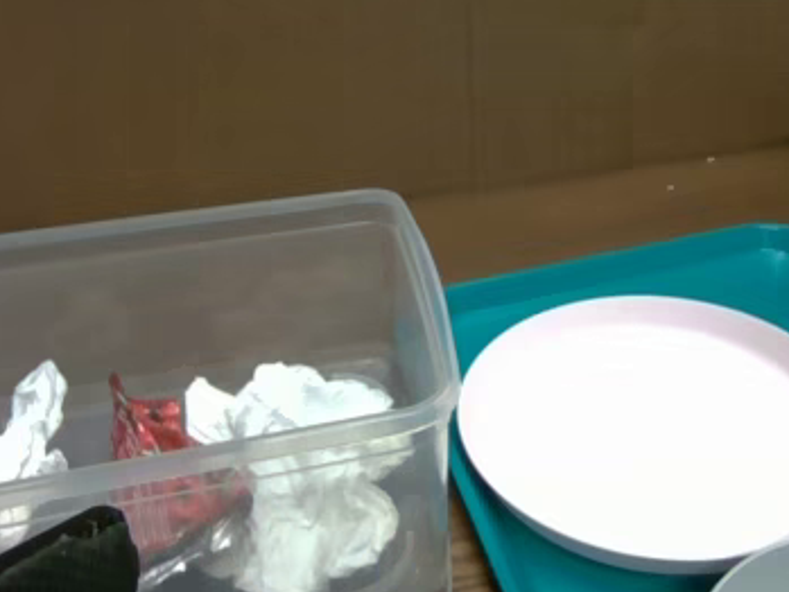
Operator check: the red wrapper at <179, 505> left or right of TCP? Pretty sure it's left.
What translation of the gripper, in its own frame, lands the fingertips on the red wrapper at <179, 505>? It's 0.093 meters left, 0.084 meters down and 0.099 meters forward.
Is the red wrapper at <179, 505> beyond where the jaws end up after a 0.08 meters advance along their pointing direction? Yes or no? yes
